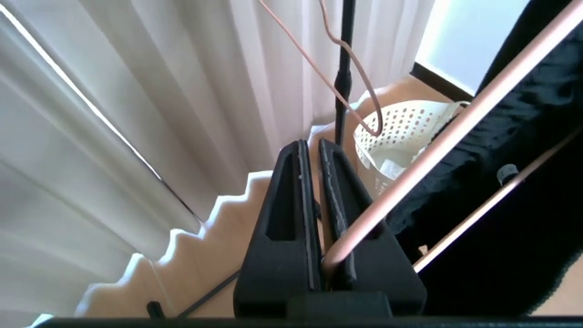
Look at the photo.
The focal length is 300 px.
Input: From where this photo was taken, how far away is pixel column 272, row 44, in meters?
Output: 1.036 meters
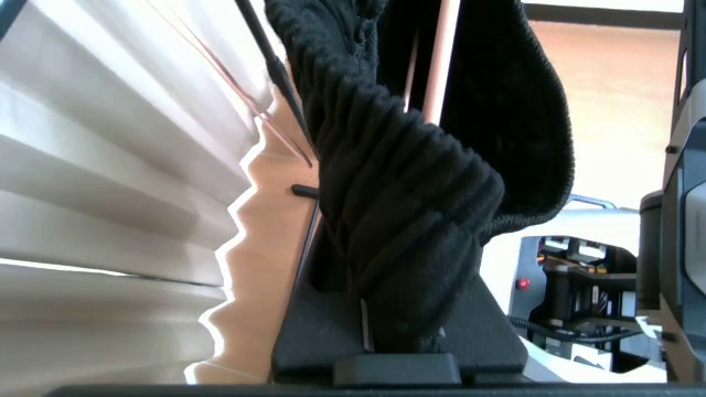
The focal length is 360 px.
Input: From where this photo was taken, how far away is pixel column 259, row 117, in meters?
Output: 1.624 meters
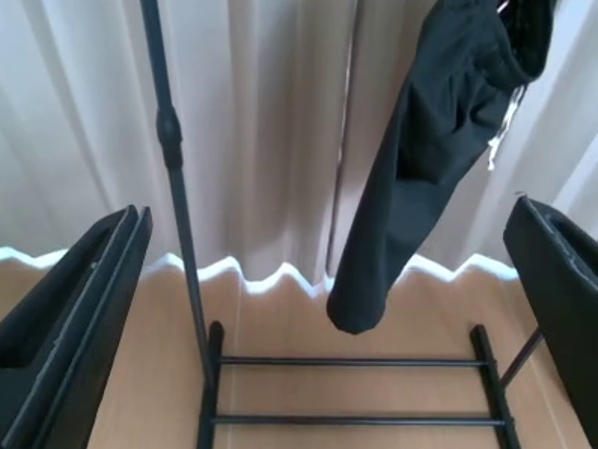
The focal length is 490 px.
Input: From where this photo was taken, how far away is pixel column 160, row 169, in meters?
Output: 1.301 meters
